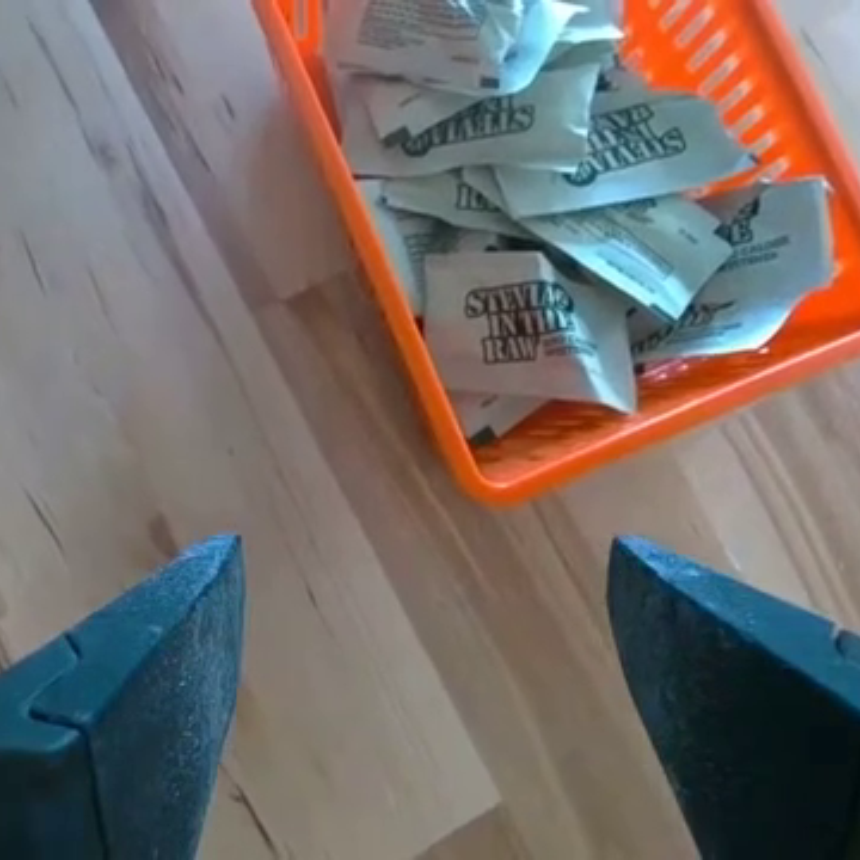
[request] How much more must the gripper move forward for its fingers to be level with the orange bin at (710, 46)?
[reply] Around 11.7 centimeters.
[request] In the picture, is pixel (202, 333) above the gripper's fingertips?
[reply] Yes.
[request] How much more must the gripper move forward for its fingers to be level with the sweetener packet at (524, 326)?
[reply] Around 8.6 centimeters.
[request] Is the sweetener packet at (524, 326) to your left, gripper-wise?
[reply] No.
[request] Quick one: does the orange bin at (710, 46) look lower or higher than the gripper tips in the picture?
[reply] Higher.
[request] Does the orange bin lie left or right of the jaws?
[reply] Right.
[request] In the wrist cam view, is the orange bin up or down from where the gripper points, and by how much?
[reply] Up by 7.8 centimeters.
